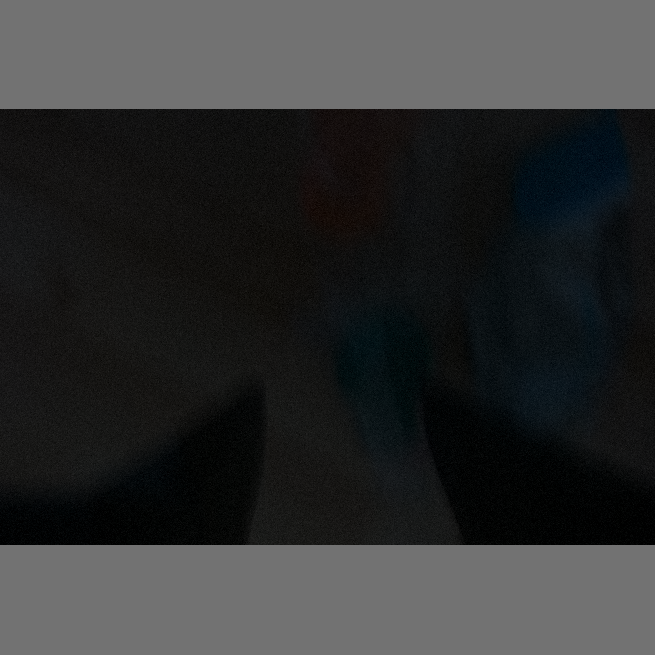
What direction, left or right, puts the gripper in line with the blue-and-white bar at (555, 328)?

right

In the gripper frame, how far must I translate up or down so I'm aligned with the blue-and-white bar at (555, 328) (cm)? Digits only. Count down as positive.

-2.5

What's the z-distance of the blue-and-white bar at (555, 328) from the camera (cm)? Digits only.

9.1

